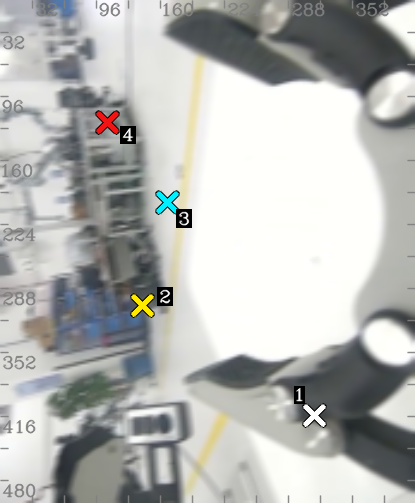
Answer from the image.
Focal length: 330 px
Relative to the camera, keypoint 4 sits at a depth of 425cm.
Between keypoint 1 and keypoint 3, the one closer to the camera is keypoint 1.
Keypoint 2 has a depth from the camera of 428cm.
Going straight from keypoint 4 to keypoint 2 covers 259cm.
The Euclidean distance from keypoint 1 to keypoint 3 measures 340cm.
